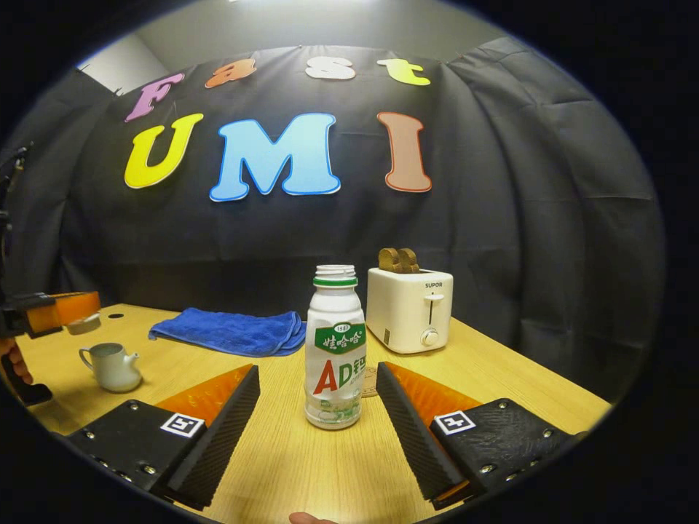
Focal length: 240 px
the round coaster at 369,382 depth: 11.6 in
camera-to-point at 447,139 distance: 25.6 in
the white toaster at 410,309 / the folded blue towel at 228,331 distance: 14.0 in
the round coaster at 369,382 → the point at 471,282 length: 19.9 in
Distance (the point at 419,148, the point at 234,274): 27.6 in
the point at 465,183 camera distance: 25.5 in
